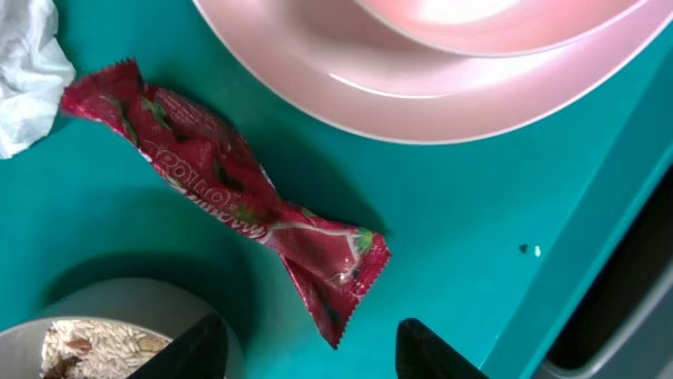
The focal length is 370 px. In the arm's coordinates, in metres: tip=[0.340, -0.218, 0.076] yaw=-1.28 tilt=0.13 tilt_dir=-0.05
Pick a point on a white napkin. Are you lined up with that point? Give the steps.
White napkin: pixel (12, 71)
Where the gripper would land: (305, 252)
Error right in the picture ≈ -0.100 m
Error up in the picture ≈ 0.064 m
Picture right, in the arm's axes = (cos(yaw), sin(yaw)) = (cos(-1.28), sin(-1.28)) = (0.287, -0.958)
Picture up, in the arm's axes = (-sin(yaw), cos(yaw)) = (0.958, 0.287)
Move = error right × picture right + error up × picture up = -0.100 × (0.287, -0.958) + 0.064 × (0.958, 0.287) = (0.033, 0.114) m
New position = tip + move = (0.340, -0.218) + (0.033, 0.114) = (0.373, -0.104) m
Length of the move = √(0.033² + 0.114²) = 0.119 m
Lined up (within 0.02 m)? 0.119 ≥ 0.02, so no
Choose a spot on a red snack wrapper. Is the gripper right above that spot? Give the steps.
Red snack wrapper: pixel (333, 253)
Where the gripper would land: (305, 252)
Error right in the picture ≈ 0.012 m
Error up in the picture ≈ -0.006 m
Picture right, in the arm's axes = (cos(yaw), sin(yaw)) = (cos(-1.28), sin(-1.28)) = (0.287, -0.958)
Picture up, in the arm's axes = (-sin(yaw), cos(yaw)) = (0.958, 0.287)
Move = error right × picture right + error up × picture up = 0.012 × (0.287, -0.958) + (-0.006) × (0.958, 0.287) = (-0.002, -0.013) m
New position = tip + move = (0.340, -0.218) + (-0.002, -0.013) = (0.338, -0.231) m
Length of the move = √((-0.002)² + (-0.013)²) = 0.013 m
Lined up (within 0.02 m)? 0.013 < 0.02, so yes
